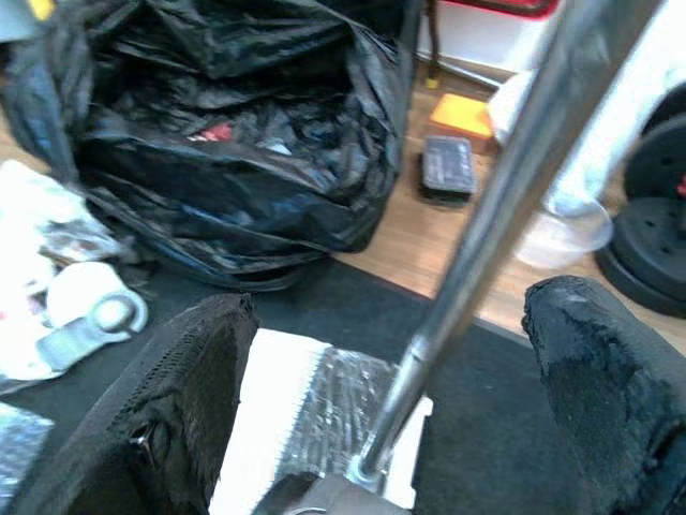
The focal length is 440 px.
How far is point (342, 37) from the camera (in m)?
0.551
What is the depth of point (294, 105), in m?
0.694
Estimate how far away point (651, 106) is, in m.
0.735
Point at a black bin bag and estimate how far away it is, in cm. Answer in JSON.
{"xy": [227, 129], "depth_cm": 67.9}
